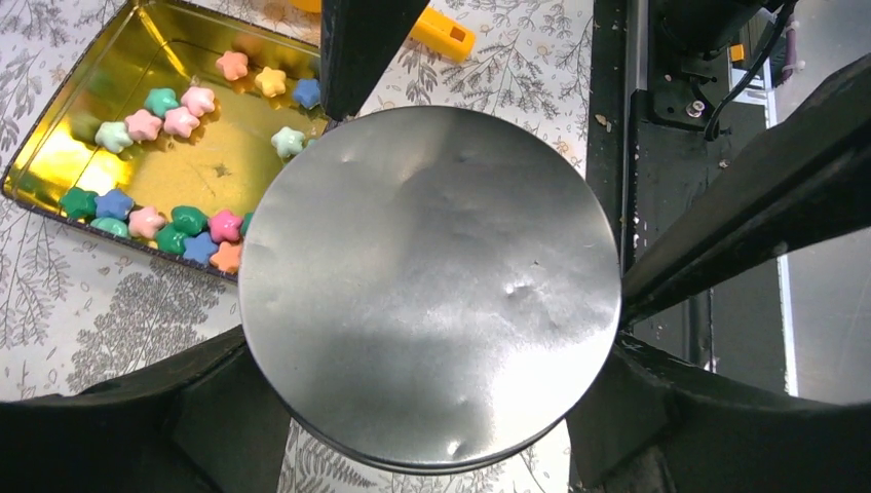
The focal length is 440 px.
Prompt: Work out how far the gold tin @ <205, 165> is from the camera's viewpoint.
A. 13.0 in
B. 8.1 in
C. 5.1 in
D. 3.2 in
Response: A.

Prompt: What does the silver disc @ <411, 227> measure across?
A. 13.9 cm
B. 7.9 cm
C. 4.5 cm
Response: B.

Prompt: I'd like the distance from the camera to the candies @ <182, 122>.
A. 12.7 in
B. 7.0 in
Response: A.

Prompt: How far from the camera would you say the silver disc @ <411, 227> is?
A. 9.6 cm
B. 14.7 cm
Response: A.

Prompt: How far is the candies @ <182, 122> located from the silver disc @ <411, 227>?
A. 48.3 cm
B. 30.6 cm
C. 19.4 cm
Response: B.

